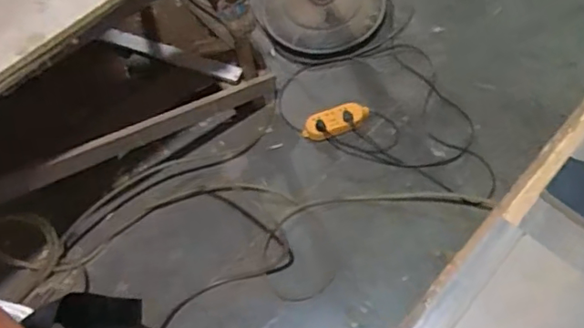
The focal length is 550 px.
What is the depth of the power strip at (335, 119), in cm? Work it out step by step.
Edges: (301, 135), (369, 109)
Actual span ~ 20.9 cm
Span in pixels = sqrt((369 - 301)**2 + (135 - 109)**2) = 73 px
Distance from the camera = focal length * actual span / span in pixels = 550 * 20.9 / 73 = 157.5 cm
